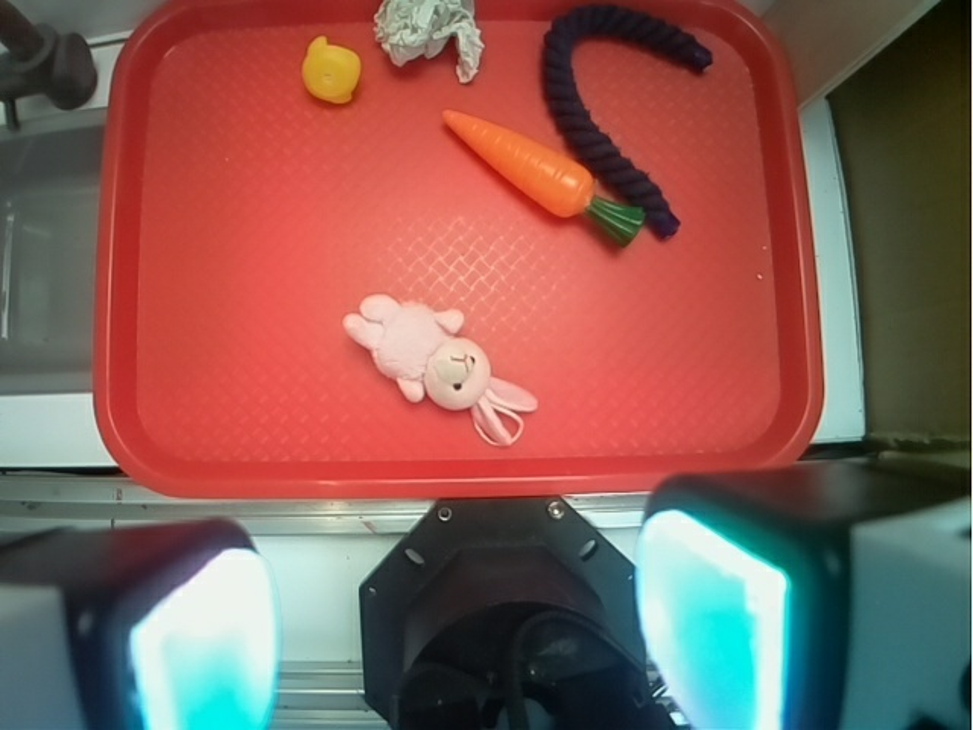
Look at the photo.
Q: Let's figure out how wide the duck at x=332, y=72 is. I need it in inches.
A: 1.3 in
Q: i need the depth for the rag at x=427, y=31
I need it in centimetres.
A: 26.1 cm
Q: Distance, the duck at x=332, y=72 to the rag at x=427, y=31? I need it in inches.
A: 2.3 in
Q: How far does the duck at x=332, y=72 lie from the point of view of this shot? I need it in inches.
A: 10.7 in
